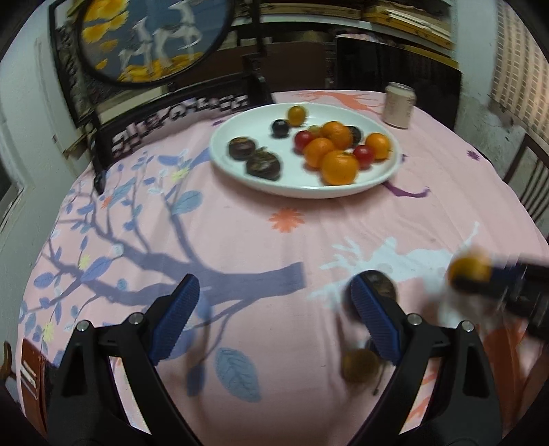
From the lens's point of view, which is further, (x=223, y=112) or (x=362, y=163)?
(x=223, y=112)

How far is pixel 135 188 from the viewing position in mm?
261

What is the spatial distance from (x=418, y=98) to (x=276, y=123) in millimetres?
1810

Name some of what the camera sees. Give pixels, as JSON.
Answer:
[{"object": "dark fruit", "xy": [378, 284]}]

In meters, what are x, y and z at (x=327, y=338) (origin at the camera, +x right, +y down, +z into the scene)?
(0.038, 0.086, 0.128)

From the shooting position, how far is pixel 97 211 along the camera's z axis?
0.241 meters

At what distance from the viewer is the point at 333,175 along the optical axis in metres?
0.207

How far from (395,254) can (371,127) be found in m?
0.221

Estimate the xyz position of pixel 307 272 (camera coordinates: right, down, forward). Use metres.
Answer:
(0.027, 0.044, 0.166)

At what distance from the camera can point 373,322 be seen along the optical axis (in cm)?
8.3

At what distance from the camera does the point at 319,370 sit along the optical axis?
0.372 feet

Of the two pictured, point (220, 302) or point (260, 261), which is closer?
point (220, 302)

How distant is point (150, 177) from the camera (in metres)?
0.271

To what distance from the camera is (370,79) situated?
175.4 centimetres

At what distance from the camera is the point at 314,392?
0.102m

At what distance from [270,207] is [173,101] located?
11.79 inches

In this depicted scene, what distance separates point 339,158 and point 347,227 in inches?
2.80

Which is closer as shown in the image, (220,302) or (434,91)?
(220,302)
